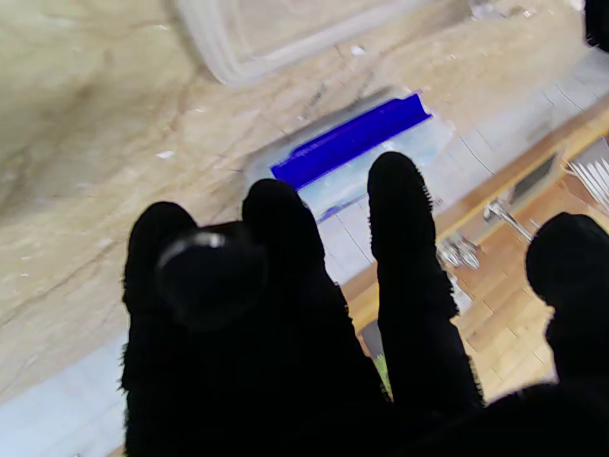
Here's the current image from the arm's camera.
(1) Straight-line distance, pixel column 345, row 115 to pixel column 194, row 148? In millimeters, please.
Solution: ~142 mm
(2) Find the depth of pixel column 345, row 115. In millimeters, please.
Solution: ~311 mm
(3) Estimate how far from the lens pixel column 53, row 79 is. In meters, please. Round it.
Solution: ~0.15 m
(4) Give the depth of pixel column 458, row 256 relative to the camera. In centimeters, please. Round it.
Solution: ~63 cm
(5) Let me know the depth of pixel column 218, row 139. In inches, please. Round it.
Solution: ~9 in
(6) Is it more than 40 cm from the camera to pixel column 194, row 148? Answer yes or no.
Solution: no
